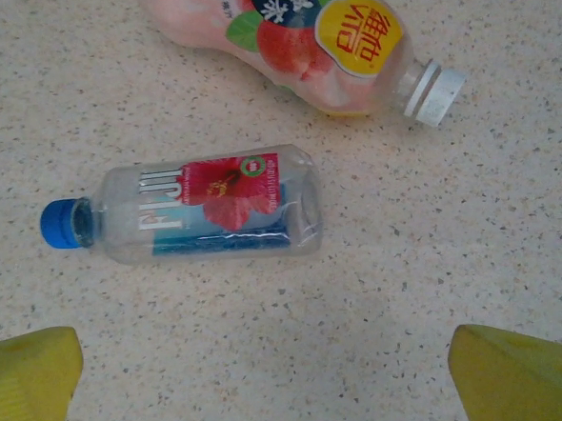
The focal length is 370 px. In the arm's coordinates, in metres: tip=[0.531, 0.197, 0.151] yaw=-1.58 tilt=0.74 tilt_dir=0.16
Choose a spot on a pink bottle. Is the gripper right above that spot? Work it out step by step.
Pink bottle: at (276, 31)
Spot straight below the gripper: (297, 325)
Offset right in the image ~ -0.002 m
Offset up in the image ~ 0.153 m
Image right, in the arm's axes = (cos(yaw), sin(yaw)) = (cos(-1.58), sin(-1.58)) = (-0.009, -1.000)
Image up, in the arm's axes = (-sin(yaw), cos(yaw)) = (1.000, -0.009)
Move = offset right * image right + offset up * image up = -0.002 * (-0.009, -1.000) + 0.153 * (1.000, -0.009) = (0.153, 0.001) m
Target = tip + move = (0.531, 0.197) + (0.153, 0.001) = (0.684, 0.198) m
Distance to move = sqrt(0.153**2 + 0.001**2) = 0.153 m
Lined up (within 0.02 m)? 0.153 >= 0.02, so no
